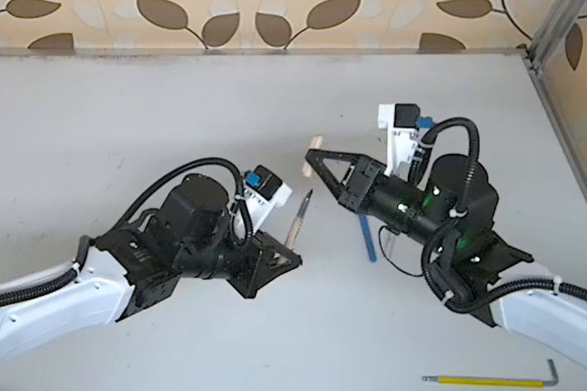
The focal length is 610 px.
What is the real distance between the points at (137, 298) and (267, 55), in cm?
72.7
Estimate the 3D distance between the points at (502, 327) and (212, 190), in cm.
31.8
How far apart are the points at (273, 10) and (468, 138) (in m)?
0.630
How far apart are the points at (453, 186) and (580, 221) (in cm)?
52.6
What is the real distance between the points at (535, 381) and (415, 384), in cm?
16.0
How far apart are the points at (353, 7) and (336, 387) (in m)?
0.681
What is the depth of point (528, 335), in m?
0.577
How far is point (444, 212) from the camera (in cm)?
62.4
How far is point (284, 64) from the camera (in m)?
1.226
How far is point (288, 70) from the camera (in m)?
1.242
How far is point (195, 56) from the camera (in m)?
1.235
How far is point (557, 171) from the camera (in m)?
1.067
